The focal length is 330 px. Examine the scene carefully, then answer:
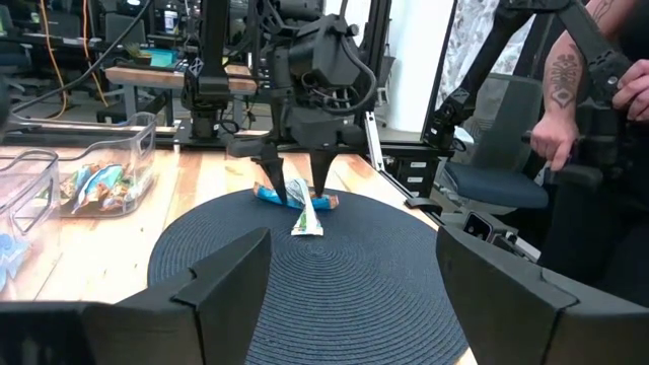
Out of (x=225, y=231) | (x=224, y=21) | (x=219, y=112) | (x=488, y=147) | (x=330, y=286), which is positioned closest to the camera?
(x=330, y=286)

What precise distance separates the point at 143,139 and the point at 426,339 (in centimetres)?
43.9

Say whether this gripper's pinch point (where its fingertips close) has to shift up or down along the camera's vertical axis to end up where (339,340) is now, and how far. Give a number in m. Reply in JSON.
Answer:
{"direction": "down", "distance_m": 0.117}

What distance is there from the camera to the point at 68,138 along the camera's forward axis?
0.658 metres

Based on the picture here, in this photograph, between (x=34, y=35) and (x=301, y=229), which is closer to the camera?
(x=301, y=229)

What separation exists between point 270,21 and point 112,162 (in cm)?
27.8

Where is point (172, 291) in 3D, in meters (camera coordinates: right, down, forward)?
(-0.030, 0.021, 0.064)

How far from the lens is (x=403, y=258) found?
0.417 meters

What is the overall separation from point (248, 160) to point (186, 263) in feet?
1.166

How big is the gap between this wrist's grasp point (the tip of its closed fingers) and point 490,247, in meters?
0.040

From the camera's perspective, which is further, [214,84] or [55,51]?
[55,51]

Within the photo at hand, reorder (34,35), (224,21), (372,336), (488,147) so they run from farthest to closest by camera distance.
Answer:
(34,35), (488,147), (224,21), (372,336)

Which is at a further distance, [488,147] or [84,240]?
[488,147]

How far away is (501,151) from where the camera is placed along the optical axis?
2.054m

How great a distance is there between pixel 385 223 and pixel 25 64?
13.214 ft

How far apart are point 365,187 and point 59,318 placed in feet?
1.981

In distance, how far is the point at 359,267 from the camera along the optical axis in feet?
1.273

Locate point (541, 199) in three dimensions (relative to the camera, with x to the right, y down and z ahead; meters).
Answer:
(1.153, 0.073, 1.755)

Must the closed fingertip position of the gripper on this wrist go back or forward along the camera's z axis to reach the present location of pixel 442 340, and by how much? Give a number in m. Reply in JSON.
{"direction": "forward", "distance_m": 0.192}

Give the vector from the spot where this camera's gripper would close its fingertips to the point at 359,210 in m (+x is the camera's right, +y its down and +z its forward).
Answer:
(0.042, 0.020, 0.419)

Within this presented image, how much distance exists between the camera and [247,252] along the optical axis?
0.083 meters

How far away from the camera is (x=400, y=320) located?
0.317 meters

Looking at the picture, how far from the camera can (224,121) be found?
2.390ft

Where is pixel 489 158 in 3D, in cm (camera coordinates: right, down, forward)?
(104.0, -17.4, 209.5)

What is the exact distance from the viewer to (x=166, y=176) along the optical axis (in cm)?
56.3

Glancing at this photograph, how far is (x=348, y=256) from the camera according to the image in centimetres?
40.7

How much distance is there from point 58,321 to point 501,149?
7.619ft
